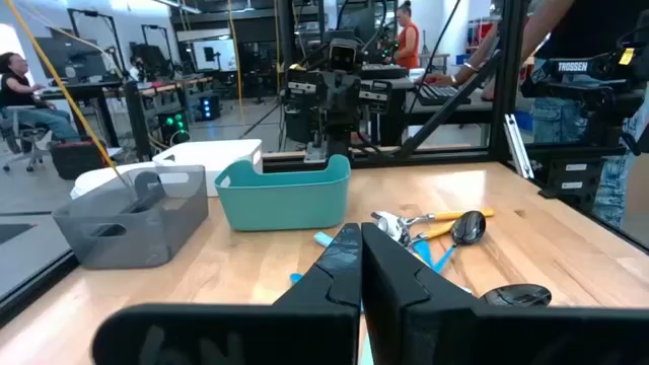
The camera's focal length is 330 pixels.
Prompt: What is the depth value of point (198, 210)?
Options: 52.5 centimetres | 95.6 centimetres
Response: 52.5 centimetres

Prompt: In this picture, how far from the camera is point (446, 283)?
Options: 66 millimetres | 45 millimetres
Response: 66 millimetres

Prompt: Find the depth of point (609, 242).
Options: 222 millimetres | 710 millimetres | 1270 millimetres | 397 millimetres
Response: 397 millimetres

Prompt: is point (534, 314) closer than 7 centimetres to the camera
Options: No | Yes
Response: Yes

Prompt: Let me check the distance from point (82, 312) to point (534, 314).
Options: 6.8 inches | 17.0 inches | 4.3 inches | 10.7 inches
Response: 17.0 inches

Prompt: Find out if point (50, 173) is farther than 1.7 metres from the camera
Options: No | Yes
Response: Yes

